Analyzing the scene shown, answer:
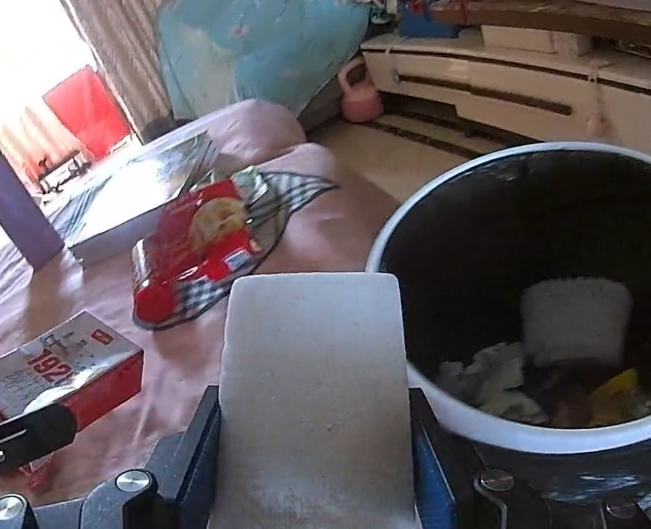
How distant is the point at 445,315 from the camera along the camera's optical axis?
0.266 m

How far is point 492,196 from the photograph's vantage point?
0.264m

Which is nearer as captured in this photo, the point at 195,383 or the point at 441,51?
the point at 195,383

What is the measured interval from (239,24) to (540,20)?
1.192 meters

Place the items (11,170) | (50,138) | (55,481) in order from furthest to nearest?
1. (50,138)
2. (11,170)
3. (55,481)

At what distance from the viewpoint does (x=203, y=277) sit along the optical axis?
316 millimetres

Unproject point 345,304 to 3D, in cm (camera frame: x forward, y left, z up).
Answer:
(12.1, -0.5, -1.1)

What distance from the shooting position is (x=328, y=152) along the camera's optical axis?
42.8 centimetres

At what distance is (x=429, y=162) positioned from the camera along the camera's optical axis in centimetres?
128.1

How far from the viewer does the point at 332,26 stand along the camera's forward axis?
146.8 centimetres

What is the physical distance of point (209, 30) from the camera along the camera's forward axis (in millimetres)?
1604

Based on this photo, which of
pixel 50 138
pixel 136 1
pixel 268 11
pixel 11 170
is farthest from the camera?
pixel 50 138

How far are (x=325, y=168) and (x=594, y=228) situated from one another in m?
0.230

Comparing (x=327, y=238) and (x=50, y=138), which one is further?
(x=50, y=138)

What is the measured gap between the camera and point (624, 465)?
11.7 cm

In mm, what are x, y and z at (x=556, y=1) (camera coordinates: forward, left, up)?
(816, -562, 639)

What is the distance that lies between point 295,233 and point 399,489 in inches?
8.92

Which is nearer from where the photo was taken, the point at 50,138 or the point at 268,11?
the point at 268,11

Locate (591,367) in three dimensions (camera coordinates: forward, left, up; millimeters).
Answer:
(251, -180, -67)

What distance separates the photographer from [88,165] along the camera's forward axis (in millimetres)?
3192

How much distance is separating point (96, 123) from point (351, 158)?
261.9 cm

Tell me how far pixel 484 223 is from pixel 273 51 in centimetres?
146.2

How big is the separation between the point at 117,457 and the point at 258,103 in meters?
0.569
